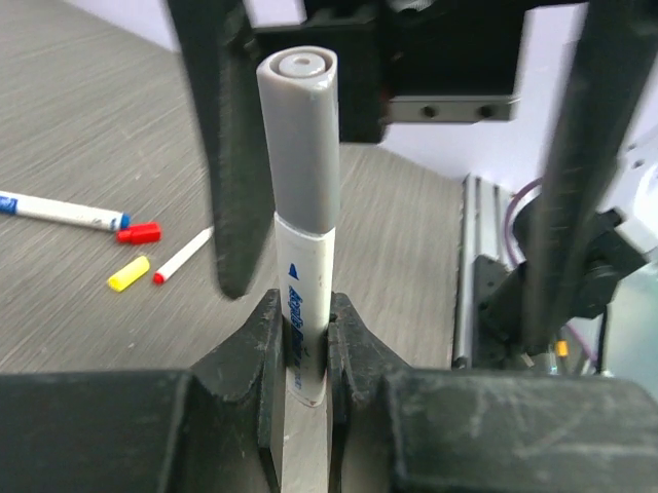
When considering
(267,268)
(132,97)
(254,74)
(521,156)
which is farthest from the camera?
(521,156)

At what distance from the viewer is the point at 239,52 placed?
0.429 ft

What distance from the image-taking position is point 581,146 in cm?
10.5

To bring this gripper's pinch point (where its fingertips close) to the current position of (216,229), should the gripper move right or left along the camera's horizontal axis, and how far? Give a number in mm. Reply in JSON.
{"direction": "left", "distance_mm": 26}

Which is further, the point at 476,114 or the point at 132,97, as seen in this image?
the point at 132,97

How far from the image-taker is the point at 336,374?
8.1 centimetres

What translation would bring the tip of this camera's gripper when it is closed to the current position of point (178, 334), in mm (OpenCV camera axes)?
(-98, 43, 159)

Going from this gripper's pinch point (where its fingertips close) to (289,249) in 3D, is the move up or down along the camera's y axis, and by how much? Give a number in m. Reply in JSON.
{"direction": "up", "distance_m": 0.018}

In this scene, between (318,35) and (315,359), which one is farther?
(318,35)

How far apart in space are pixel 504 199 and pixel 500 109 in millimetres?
531

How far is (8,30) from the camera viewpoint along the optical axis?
1.744 ft

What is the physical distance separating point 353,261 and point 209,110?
31.3 cm

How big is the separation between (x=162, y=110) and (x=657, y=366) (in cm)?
61.5

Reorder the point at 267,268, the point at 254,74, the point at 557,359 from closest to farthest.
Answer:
1. the point at 254,74
2. the point at 267,268
3. the point at 557,359

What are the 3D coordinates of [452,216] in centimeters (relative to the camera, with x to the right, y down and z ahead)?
(15.7, -3.9, 57.2)

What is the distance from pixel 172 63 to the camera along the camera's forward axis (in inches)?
24.35

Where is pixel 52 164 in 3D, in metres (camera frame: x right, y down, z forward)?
(-0.248, -0.073, 0.387)

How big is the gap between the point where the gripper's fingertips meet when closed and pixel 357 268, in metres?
0.282

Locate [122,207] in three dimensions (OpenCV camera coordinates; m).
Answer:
(-0.179, -0.034, 0.378)

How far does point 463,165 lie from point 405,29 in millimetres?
548

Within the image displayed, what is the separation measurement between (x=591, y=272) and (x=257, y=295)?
0.251 metres

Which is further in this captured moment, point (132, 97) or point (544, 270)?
point (132, 97)

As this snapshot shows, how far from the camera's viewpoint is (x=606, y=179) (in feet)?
0.347

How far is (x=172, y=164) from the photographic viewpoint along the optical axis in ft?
1.465

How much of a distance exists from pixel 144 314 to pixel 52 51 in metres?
0.419

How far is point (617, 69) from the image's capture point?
3.97 inches

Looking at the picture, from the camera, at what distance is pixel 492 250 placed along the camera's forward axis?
0.539m
